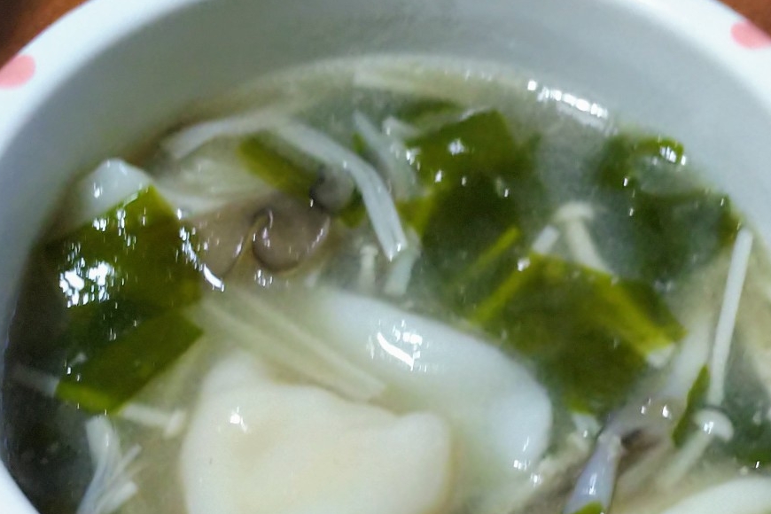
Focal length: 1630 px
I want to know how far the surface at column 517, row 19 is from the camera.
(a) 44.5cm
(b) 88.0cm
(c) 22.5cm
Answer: c
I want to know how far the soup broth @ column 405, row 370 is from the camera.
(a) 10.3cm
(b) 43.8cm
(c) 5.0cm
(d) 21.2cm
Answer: d
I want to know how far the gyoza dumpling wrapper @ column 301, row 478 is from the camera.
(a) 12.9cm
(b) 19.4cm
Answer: b
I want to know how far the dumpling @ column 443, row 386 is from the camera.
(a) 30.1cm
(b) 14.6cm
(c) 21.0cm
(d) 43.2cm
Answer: c
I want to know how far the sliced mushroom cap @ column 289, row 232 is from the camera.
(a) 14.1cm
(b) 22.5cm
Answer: b
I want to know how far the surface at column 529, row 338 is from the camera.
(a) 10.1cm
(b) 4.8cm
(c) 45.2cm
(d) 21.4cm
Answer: d
